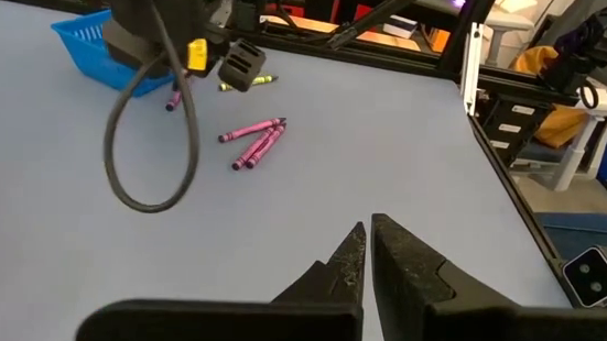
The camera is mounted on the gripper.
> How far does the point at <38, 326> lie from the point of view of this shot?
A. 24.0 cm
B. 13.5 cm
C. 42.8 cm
A.
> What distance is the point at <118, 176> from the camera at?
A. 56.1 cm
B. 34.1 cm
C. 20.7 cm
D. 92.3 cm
B.
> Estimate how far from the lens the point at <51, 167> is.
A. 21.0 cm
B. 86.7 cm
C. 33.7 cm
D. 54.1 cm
C.
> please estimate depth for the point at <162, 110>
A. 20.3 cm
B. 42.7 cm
B.
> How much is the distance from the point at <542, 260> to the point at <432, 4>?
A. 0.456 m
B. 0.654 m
B.
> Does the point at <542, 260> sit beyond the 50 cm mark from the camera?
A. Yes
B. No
B.
